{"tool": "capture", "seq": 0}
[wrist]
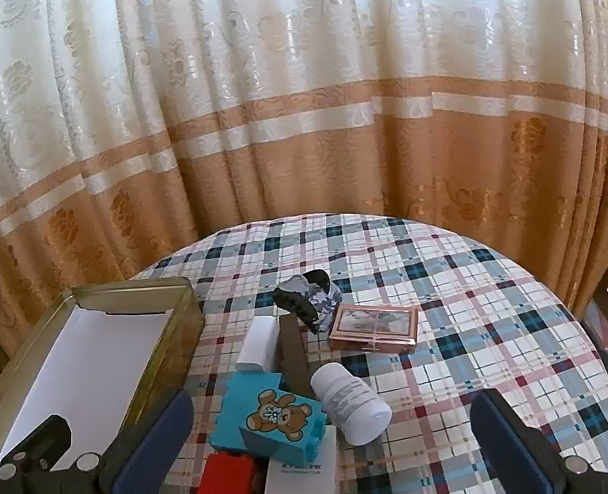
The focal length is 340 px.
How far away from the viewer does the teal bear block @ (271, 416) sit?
16.4 cm.

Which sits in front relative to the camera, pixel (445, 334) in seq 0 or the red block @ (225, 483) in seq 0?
The red block @ (225, 483) in seq 0.

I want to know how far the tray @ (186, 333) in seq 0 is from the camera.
28.9 cm.

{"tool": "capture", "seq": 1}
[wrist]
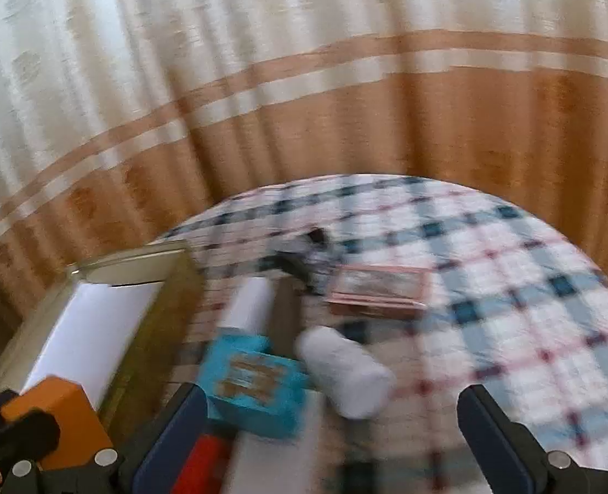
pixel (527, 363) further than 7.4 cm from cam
Yes.

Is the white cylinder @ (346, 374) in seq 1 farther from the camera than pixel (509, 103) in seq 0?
No.

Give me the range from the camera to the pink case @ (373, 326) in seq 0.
26.9 cm.

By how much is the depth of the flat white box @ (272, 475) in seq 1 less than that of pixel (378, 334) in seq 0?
12.5 cm.

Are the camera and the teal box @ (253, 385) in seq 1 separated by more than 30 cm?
No.

